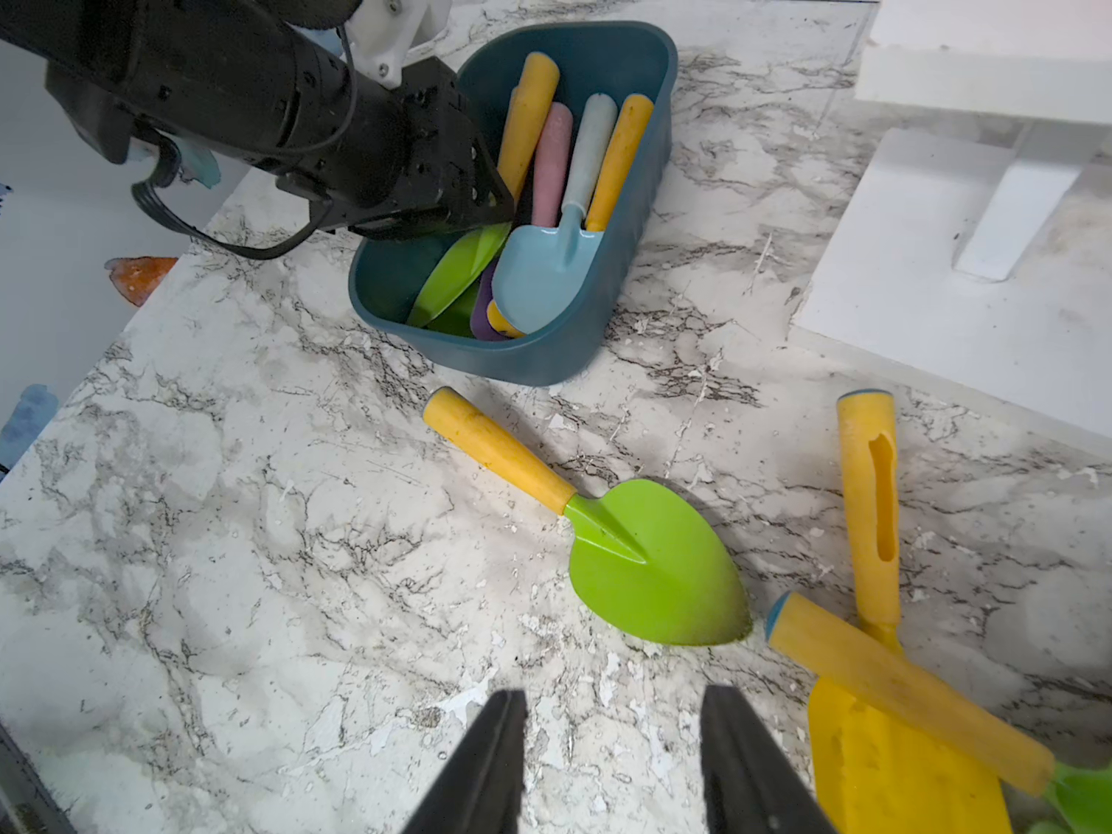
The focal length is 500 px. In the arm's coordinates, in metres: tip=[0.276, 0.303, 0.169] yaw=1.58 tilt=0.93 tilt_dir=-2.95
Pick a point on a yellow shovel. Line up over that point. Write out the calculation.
Yellow shovel: at (914, 803)
Where the gripper would land: (677, 704)
Error right in the picture ≈ 0.094 m
Error up in the picture ≈ -0.032 m
Picture right, in the arm's axes = (cos(yaw), sin(yaw)) = (cos(1.58), sin(1.58)) = (-0.009, 1.000)
Picture up, in the arm's axes = (-sin(yaw), cos(yaw)) = (-1.000, -0.009)
Move = error right × picture right + error up × picture up = 0.094 × (-0.009, 1.000) + (-0.032) × (-1.000, -0.009) = (0.031, 0.094) m
Goal = tip + move = (0.276, 0.303) + (0.031, 0.094) = (0.307, 0.397) m
Distance to move = √(0.031² + 0.094²) = 0.099 m
Lined up before moving (within 0.02 m)? 0.099 ≥ 0.02, so no
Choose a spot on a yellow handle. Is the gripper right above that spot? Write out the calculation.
Yellow handle: at (451, 413)
Where the gripper would land: (677, 704)
Error right in the picture ≈ -0.118 m
Error up in the picture ≈ 0.139 m
Picture right, in the arm's axes = (cos(yaw), sin(yaw)) = (cos(1.58), sin(1.58)) = (-0.009, 1.000)
Picture up, in the arm's axes = (-sin(yaw), cos(yaw)) = (-1.000, -0.009)
Move = error right × picture right + error up × picture up = -0.118 × (-0.009, 1.000) + 0.139 × (-1.000, -0.009) = (-0.138, -0.119) m
Goal = tip + move = (0.276, 0.303) + (-0.138, -0.119) = (0.138, 0.184) m
Distance to move = √((-0.138)² + (-0.119)²) = 0.182 m
Lined up (within 0.02 m)? 0.182 ≥ 0.02, so no
